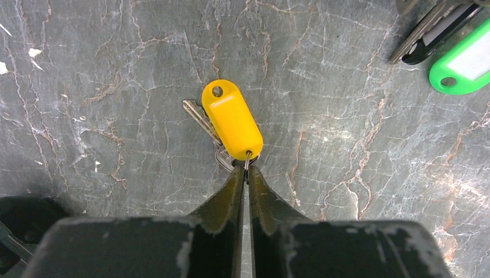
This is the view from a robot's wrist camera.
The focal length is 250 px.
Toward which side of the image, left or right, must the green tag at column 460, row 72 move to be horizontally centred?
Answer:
left
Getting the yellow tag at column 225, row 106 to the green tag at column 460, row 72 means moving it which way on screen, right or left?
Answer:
right
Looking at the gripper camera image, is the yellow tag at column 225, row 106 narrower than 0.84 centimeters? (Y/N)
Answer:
N.
